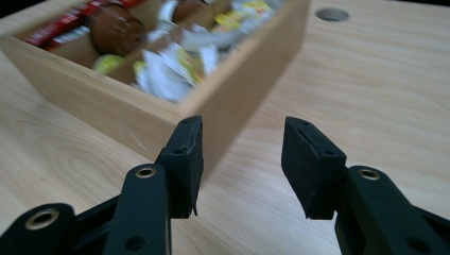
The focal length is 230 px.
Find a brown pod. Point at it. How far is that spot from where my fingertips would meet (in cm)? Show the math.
Where the fingertips would meet: pixel (242, 140), depth: about 11.2 cm
Brown pod: pixel (118, 30), depth: about 20.6 cm
Forward = object depth - fingertip depth = 20.6 - 11.2 = 9.4 cm
Right of the fingertips: about -10.4 cm
Down from the fingertips: about -9.4 cm
Straight-line distance = sqrt(forward^2 + right^2 + down^2) = sqrt(9.4^2 + (-10.4)^2 + (-9.4)^2) = 16.9 cm
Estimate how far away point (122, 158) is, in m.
0.203
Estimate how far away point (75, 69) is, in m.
0.168
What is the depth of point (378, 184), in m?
0.065
